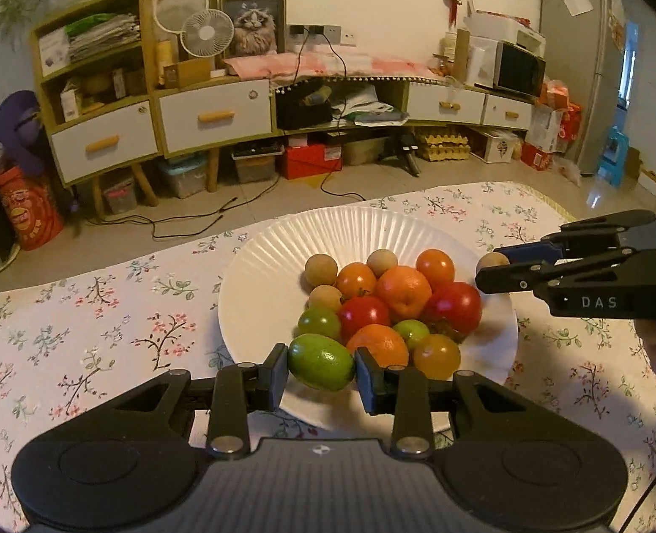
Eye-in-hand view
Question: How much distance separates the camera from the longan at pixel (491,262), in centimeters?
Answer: around 19.8 cm

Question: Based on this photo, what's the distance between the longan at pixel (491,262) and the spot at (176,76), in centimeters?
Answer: around 98.3 cm

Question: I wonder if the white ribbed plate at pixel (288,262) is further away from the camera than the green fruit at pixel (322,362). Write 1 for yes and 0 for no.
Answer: 1

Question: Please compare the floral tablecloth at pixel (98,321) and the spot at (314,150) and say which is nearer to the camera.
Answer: the floral tablecloth at pixel (98,321)

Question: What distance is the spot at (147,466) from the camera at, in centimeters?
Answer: around 4.4 cm

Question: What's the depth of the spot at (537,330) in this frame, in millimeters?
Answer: around 231 mm

